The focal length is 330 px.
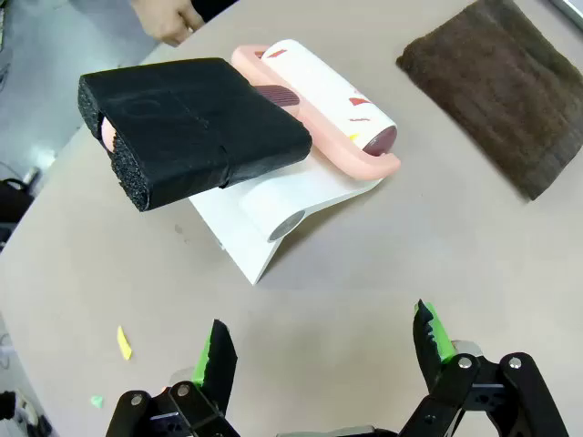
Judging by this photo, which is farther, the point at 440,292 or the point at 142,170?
the point at 440,292

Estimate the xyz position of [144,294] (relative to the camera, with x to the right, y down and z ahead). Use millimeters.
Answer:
(-132, 51, 260)

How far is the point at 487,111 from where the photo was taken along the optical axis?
0.22 meters

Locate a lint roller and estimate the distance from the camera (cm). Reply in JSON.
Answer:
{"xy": [319, 99], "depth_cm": 18.6}

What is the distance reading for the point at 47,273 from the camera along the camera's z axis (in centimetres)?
28.3

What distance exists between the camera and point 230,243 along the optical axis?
9.40 inches

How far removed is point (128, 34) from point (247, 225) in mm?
1466

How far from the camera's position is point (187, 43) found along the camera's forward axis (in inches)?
11.24

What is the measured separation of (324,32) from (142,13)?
0.33 metres

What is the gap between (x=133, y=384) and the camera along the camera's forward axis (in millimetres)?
253

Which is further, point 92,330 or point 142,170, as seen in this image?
point 92,330

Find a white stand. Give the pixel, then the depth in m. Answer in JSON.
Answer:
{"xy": [272, 214], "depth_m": 0.153}

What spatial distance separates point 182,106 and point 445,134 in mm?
202

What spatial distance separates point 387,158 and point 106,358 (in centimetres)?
29.3

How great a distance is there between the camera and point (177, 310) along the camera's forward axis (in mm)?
253

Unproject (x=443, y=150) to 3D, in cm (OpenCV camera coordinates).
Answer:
(11.3, -6.7, 23.4)

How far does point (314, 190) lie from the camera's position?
0.542 feet

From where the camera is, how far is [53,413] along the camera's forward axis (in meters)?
0.27

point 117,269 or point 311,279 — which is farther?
point 117,269
